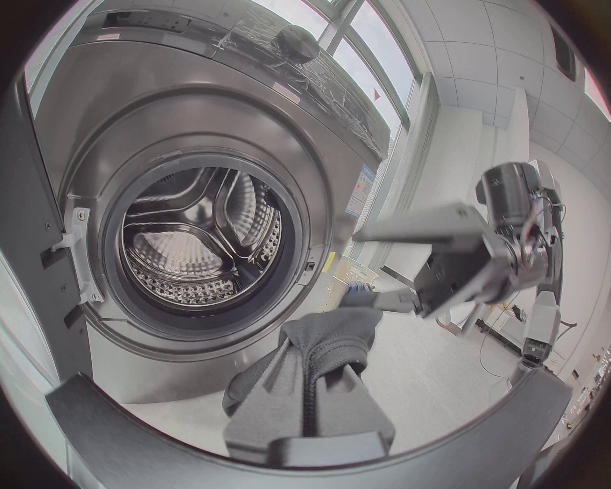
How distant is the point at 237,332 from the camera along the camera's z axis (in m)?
0.307

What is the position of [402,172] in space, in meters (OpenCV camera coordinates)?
(1.065, -0.784, 1.569)

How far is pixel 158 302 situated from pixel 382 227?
0.365 meters

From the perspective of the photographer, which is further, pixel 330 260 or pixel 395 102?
pixel 395 102

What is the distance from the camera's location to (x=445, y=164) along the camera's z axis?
157.0 cm

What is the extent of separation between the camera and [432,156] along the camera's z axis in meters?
1.667

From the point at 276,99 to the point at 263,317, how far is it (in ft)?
1.263

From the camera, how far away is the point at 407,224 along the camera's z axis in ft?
0.258

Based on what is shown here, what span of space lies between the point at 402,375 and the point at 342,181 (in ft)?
3.145

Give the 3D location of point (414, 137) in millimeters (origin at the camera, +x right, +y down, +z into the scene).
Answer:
(1244, -1221, 1469)

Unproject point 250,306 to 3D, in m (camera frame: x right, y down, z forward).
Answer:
(-0.119, 0.135, 0.335)

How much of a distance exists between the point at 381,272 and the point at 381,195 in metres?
1.023

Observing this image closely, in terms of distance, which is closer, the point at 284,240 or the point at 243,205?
the point at 284,240

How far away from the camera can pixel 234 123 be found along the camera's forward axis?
15.9cm

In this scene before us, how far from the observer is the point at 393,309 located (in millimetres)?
147

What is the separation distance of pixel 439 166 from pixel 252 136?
2.455 metres

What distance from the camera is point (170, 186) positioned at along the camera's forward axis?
0.340 metres

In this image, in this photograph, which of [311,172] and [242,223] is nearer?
[311,172]

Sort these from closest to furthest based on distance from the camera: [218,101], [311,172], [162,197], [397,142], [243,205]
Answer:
[218,101] < [311,172] < [162,197] < [243,205] < [397,142]

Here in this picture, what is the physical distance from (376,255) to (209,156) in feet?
6.772

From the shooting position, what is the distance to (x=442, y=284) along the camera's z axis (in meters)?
0.107

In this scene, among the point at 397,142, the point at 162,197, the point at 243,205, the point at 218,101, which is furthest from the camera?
the point at 397,142

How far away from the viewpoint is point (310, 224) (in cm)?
30.9
